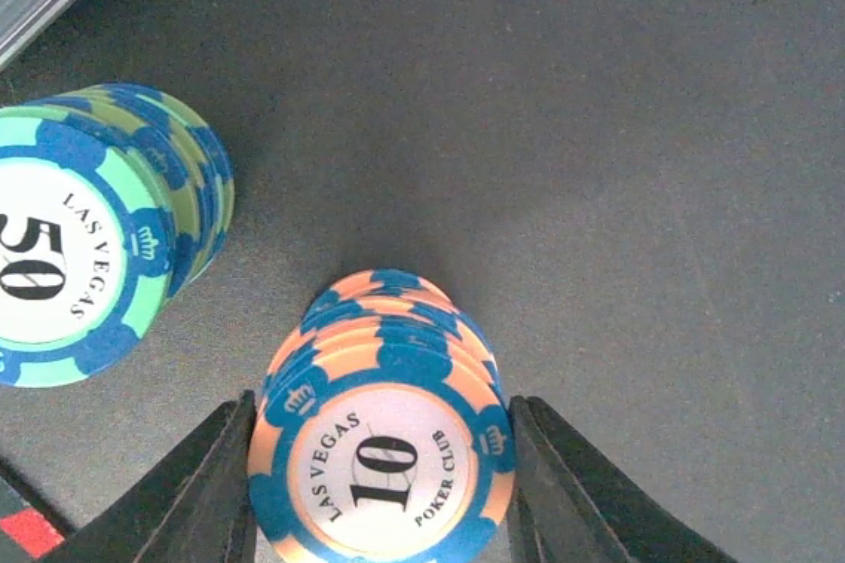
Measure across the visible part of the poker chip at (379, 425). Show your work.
Actual size ≈ 3.7 cm
Edge pixels: (256, 425), (508, 425)
Apparent size = 508 − 256 = 252 px
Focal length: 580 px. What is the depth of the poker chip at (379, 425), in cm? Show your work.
Depth = focal length × actual size / apparent size = 580 × 3.7 / 252 = 8.5 cm
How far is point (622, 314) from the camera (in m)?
0.138
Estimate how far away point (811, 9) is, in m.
0.131
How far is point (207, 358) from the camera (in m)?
0.132
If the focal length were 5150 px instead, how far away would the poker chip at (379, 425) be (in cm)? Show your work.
Depth = focal length × actual size / apparent size = 5150 × 3.7 / 252 = 75.6 cm
